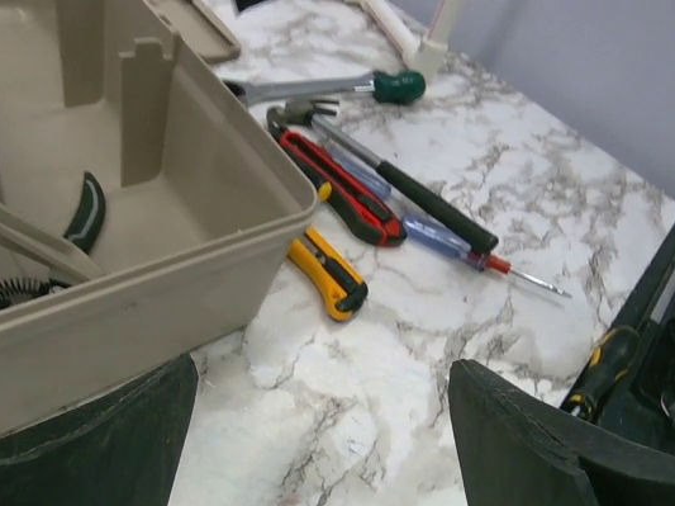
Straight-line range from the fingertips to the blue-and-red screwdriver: 29.7 centimetres.
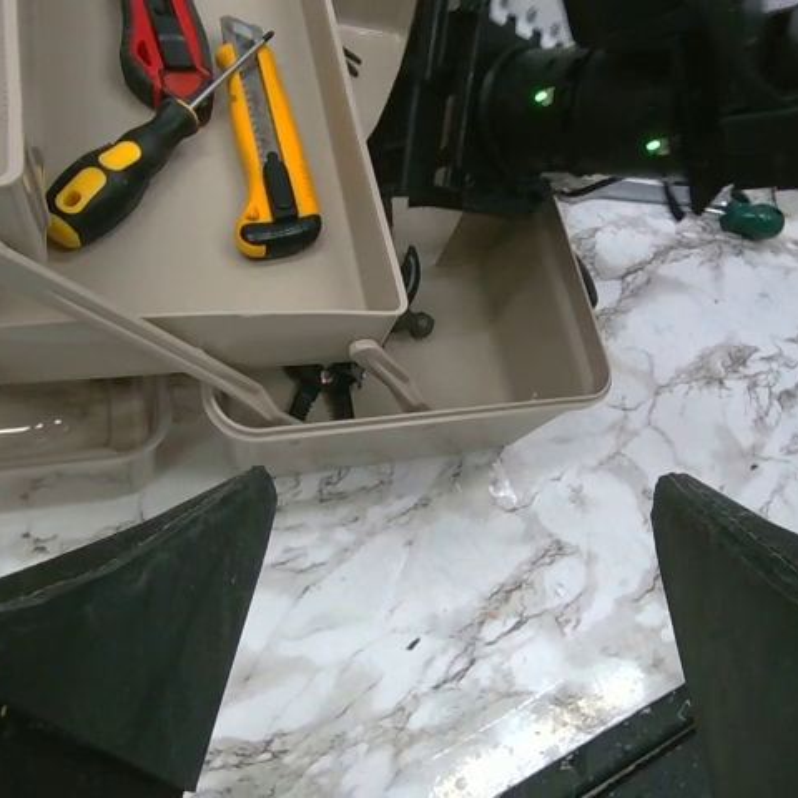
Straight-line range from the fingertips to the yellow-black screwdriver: 21.7 centimetres.
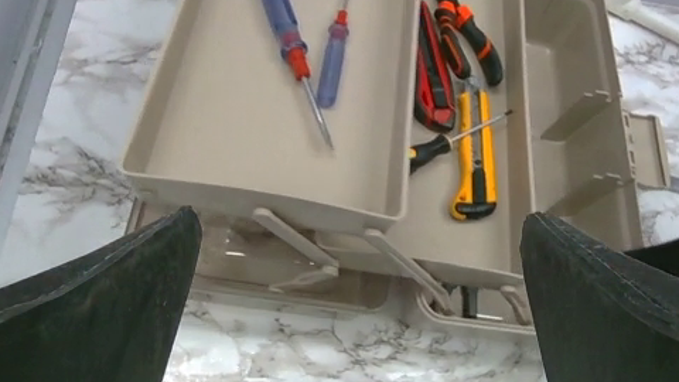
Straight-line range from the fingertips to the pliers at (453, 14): 42.0 centimetres.
